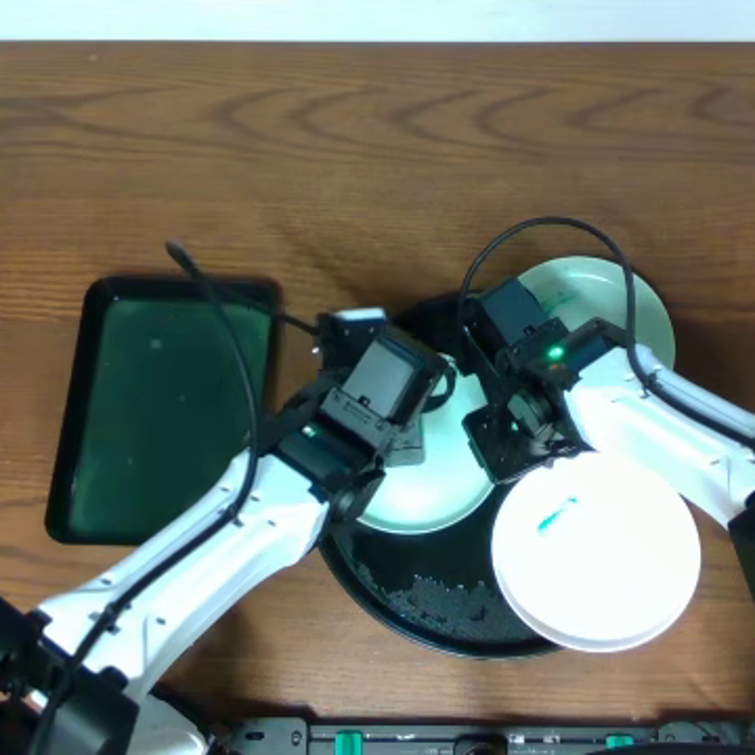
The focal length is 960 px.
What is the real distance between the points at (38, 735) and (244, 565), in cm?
13.7
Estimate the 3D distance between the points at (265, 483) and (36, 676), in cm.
16.3
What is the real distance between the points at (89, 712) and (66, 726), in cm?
1.1
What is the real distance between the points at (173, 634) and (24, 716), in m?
0.099
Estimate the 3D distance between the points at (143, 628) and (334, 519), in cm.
17.1
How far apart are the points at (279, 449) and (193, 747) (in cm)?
23.5
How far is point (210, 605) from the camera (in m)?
0.509
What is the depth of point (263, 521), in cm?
54.6
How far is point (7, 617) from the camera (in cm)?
44.0
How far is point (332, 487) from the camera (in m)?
0.583
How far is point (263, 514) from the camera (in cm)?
54.7
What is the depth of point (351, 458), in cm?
61.1
